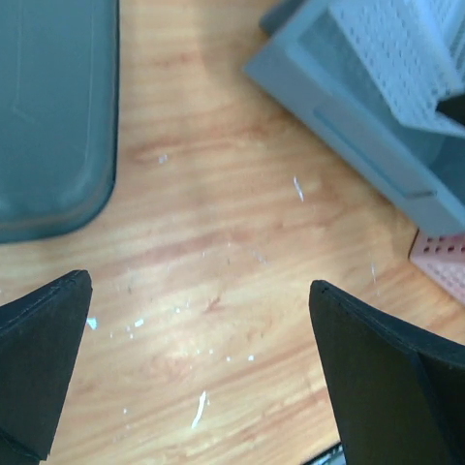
**my fingertips and the large grey crate seen at x=362, y=135, less than 11 cm apart?**
No

**Is the pink basket seen at x=440, y=257 inside 20 cm of the manipulator's finger tips?**
No

